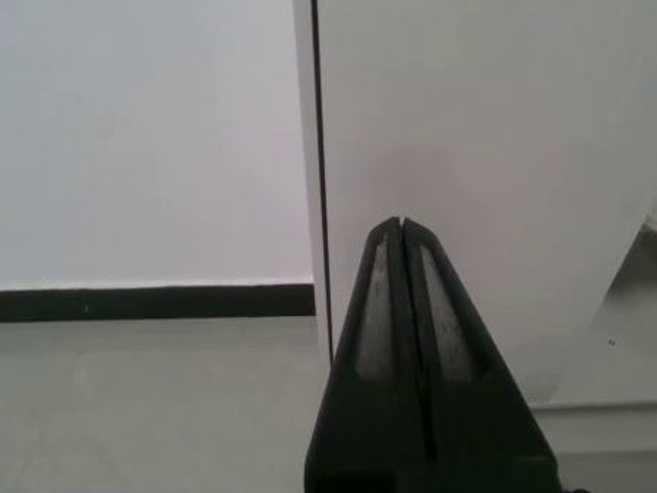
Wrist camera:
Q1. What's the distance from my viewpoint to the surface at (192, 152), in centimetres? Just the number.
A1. 55.2

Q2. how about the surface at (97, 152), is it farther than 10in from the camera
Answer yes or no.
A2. yes

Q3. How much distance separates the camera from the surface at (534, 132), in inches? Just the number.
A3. 10.2

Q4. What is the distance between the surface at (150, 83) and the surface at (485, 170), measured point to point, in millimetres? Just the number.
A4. 373

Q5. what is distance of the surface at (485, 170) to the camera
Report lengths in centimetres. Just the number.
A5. 27.4

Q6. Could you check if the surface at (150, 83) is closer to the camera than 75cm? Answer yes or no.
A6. yes

